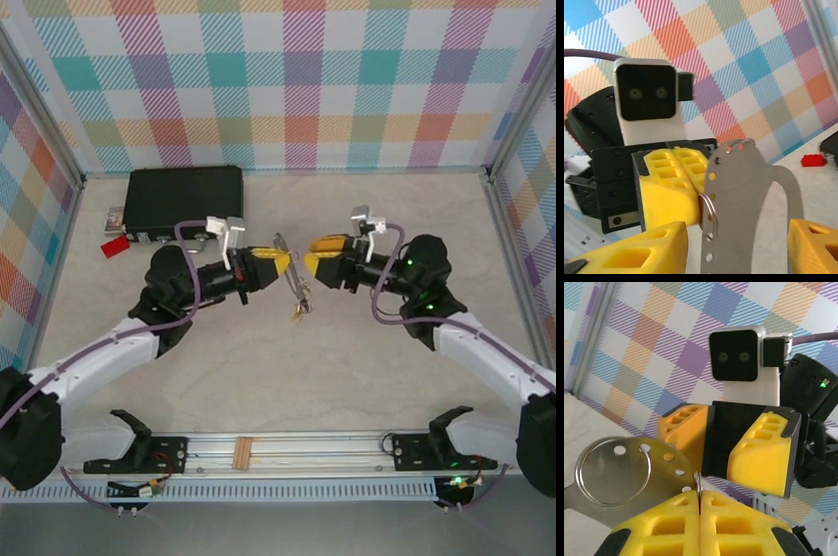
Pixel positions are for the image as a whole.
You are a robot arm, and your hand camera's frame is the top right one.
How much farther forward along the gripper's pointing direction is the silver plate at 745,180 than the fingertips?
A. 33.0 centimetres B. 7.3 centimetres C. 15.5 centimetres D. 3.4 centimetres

D

